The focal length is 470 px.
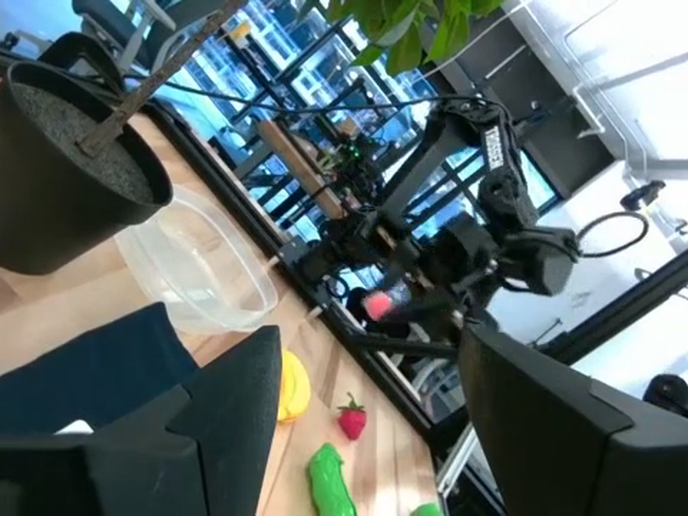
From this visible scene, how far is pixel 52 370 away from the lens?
0.866ft

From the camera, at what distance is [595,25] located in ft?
12.66

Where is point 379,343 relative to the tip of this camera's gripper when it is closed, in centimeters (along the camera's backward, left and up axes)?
(-67.9, -5.3, -12.4)

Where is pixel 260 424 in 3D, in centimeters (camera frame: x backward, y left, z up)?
(-8.3, 1.5, -3.0)

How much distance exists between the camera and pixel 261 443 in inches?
3.34

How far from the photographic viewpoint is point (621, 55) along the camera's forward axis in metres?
3.86

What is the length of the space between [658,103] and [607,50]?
604mm

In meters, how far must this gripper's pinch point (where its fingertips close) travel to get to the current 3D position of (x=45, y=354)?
0.25

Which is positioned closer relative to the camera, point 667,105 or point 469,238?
point 469,238

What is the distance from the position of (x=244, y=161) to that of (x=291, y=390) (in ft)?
6.67

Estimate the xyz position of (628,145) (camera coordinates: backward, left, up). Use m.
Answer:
(-4.310, -2.576, 1.020)

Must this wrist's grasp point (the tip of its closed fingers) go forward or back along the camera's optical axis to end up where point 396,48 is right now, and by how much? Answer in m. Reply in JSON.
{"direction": "forward", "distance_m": 0.180}

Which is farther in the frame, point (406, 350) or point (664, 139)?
point (664, 139)

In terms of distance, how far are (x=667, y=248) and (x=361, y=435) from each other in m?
4.82

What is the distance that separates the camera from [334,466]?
42.3 centimetres

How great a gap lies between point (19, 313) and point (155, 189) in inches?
4.87

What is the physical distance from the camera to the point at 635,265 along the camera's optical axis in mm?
4413

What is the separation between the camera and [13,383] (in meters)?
0.24

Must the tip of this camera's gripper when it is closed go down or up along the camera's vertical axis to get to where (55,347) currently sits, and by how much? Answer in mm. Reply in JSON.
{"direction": "down", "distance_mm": 36}

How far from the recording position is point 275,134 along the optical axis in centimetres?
226.8

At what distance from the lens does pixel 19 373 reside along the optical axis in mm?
246

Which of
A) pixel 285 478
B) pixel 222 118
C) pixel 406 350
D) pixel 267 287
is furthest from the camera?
pixel 222 118

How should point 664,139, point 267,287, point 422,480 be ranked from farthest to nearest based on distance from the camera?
point 664,139
point 422,480
point 267,287

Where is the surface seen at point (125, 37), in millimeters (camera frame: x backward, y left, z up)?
(-2778, 1340, 1346)

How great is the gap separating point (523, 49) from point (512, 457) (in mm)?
5058

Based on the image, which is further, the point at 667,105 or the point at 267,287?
the point at 667,105

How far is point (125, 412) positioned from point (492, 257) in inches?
14.29
